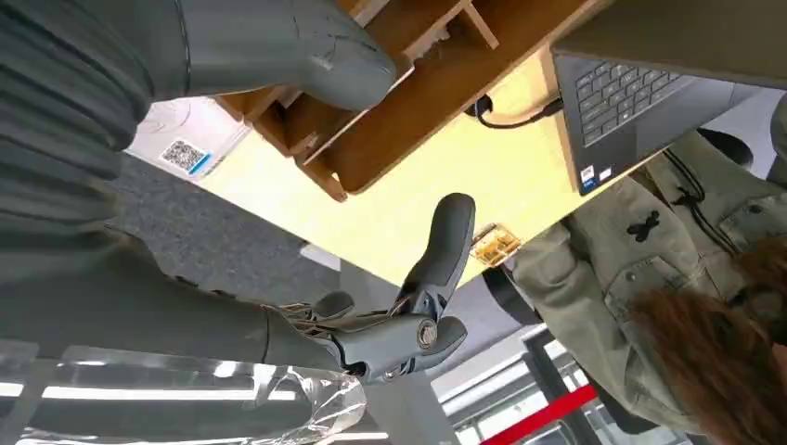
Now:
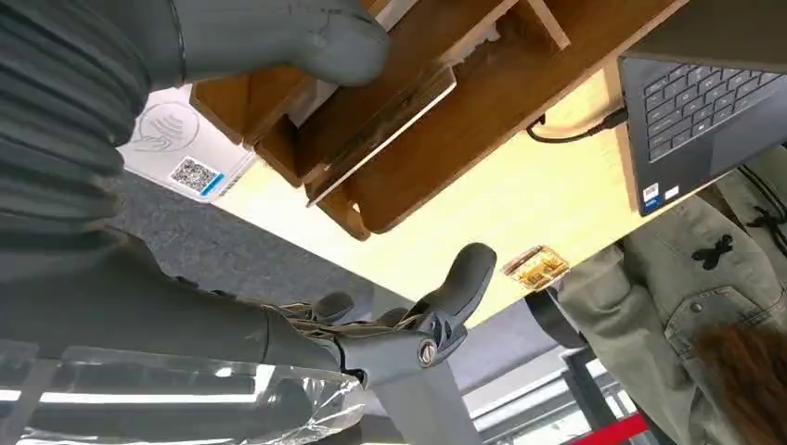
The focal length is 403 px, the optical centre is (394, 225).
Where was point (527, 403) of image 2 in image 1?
[490, 387]
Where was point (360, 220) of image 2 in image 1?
[339, 184]
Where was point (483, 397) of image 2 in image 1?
[450, 382]
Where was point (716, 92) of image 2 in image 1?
[634, 86]
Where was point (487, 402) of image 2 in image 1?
[453, 387]
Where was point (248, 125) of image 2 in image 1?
[247, 104]
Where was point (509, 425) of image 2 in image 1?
[475, 408]
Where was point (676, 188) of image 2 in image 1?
[608, 170]
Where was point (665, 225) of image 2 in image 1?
[604, 204]
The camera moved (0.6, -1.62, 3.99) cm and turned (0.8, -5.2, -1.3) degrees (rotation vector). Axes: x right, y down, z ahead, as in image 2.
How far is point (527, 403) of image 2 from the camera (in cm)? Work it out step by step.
In image 1: (490, 387)
Lens distortion: small
With the camera's turn undone = (490, 387) rotated by (-0.8, 5.2, 1.3) degrees = (526, 401)
Shift in y = 401 − 403 = -2 px, too small to triangulate
Depth ≈ 353.4 cm
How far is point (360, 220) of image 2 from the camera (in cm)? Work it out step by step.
In image 1: (339, 184)
Lens distortion: small
With the camera's turn undone = (339, 184) rotated by (-0.8, 5.2, 1.3) degrees = (377, 189)
Shift in y = 189 − 220 = -31 px
Pixels from centre = 189 − 225 = -36 px
Depth = (focal length × move down − pixels from centre × move ahead) ÷ shift = (403 × (-1.62) − (-36) × 3.99) ÷ (-31) = (-652.86 − (-143.64)) ÷ (-31) = -509.22 ÷ (-31) = 16.4 cm
